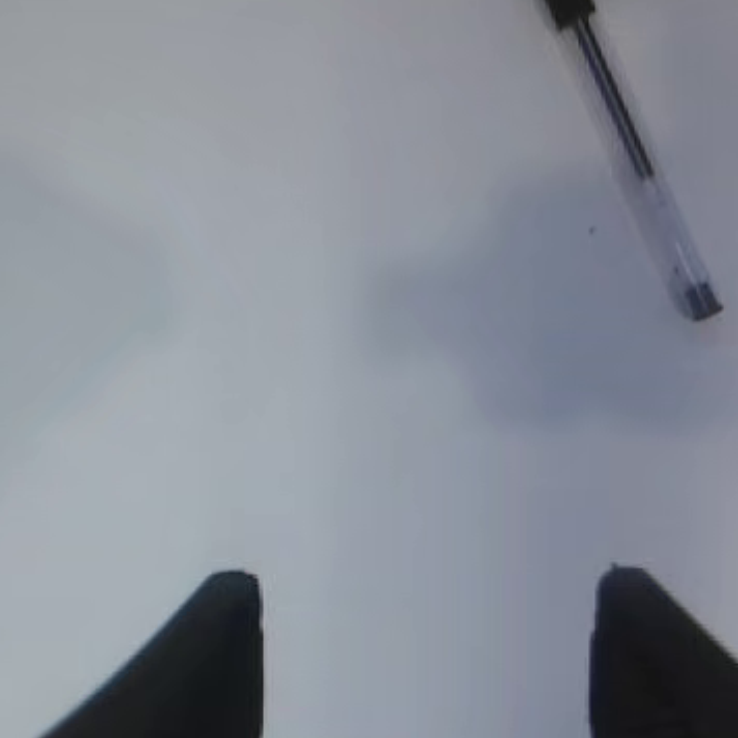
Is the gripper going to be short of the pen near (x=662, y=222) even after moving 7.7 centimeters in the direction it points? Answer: Yep
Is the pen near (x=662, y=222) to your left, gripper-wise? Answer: Nope
